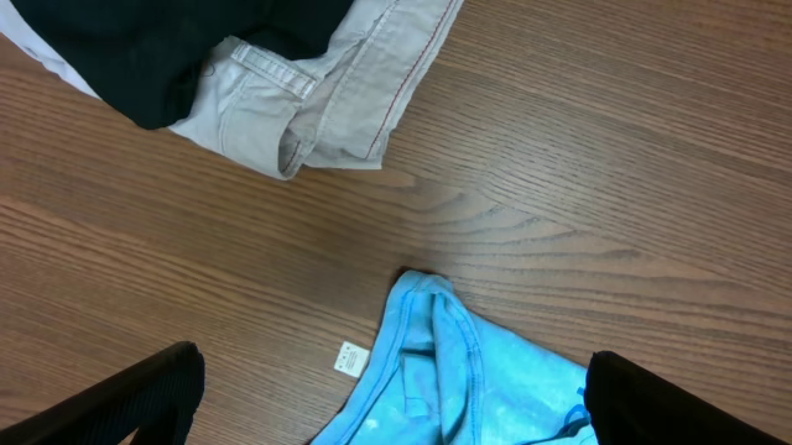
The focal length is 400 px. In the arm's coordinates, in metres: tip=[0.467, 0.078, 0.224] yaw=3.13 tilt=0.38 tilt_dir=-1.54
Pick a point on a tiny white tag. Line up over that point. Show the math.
Tiny white tag: at (353, 356)
Where the gripper would land: (401, 243)
Offset right in the picture ≈ -0.039 m
Offset up in the picture ≈ -0.095 m
Picture right, in the arm's axes = (cos(yaw), sin(yaw)) = (cos(3.13), sin(3.13)) = (-1.000, 0.012)
Picture up, in the arm's axes = (-sin(yaw), cos(yaw)) = (-0.012, -1.000)
Move = offset right × picture right + offset up × picture up = -0.039 × (-1.000, 0.012) + (-0.095) × (-0.012, -1.000) = (0.040, 0.095) m
New position = tip + move = (0.467, 0.078) + (0.040, 0.095) = (0.507, 0.173) m
Distance to move = √(0.040² + 0.095²) = 0.103 m
Already lined up (within 0.02 m)? 0.103 ≥ 0.02, so no
